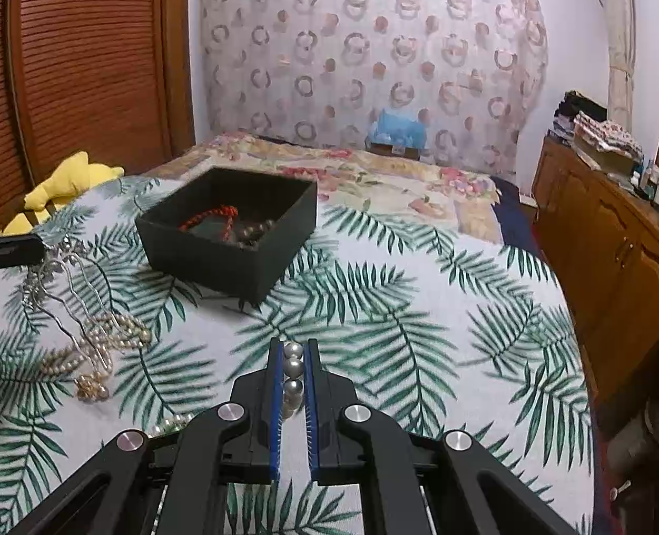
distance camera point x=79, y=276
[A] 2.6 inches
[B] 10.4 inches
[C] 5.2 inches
B
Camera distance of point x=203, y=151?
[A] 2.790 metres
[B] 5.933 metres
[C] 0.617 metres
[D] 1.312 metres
D
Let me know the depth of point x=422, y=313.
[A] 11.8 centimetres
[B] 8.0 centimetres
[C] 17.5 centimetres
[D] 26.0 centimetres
D
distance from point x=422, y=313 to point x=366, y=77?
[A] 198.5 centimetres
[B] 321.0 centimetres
A
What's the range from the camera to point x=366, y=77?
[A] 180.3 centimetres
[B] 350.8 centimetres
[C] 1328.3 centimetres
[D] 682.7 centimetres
A
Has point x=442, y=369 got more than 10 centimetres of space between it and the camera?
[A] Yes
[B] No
A
